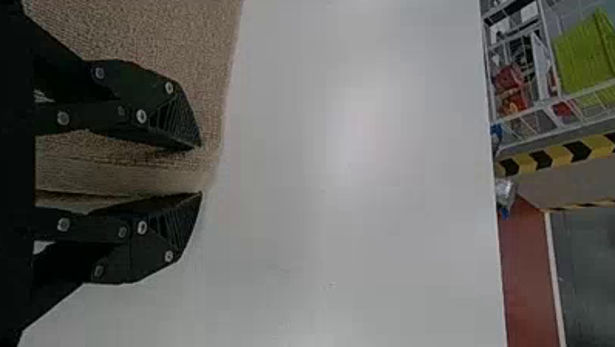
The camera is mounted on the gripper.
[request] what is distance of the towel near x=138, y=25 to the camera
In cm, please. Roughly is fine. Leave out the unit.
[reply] 20
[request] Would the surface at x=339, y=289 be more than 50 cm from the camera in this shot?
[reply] Nope
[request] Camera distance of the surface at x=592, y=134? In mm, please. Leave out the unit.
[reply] 1781
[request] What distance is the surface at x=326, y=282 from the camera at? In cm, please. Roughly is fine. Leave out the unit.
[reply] 25
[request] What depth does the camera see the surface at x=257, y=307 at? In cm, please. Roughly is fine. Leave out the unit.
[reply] 22
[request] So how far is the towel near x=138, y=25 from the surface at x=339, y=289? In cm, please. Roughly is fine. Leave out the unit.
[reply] 23
